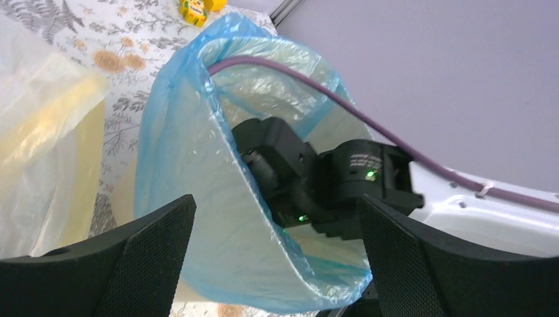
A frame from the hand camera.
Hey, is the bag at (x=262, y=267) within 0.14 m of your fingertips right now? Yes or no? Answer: yes
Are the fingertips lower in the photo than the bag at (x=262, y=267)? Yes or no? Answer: no
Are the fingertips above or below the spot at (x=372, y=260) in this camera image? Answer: above
